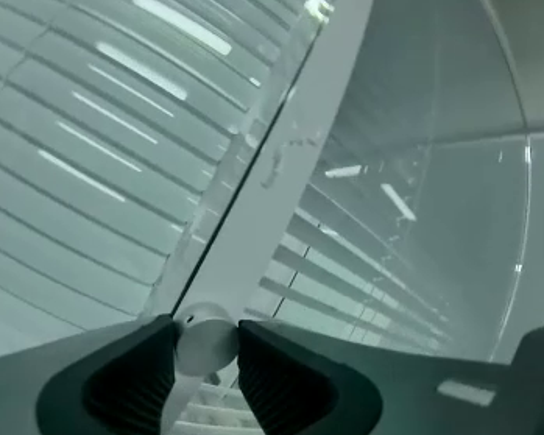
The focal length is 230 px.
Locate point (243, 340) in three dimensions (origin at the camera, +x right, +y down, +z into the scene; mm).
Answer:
(-10, 54, 98)

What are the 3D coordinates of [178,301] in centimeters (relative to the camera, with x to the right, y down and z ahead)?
(-4.0, 3.8, 9.6)

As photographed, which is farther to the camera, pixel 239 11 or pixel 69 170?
pixel 239 11

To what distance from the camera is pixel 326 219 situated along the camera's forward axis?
18.4 cm

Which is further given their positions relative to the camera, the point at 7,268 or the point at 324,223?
the point at 324,223

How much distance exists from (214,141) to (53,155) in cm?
8.7

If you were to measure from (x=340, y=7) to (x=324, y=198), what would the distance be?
129 mm

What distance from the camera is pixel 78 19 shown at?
77mm

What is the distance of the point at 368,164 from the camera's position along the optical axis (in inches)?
8.27

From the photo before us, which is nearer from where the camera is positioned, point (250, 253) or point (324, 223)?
point (250, 253)

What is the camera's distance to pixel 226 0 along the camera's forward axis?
4.61 inches

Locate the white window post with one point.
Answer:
[323,58]

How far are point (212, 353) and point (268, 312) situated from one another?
7.3cm

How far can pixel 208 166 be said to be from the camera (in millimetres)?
125

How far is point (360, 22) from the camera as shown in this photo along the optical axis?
4.93 inches

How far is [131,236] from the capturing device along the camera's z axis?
10.9cm

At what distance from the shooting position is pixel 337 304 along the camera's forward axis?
0.208m

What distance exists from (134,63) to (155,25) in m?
0.027
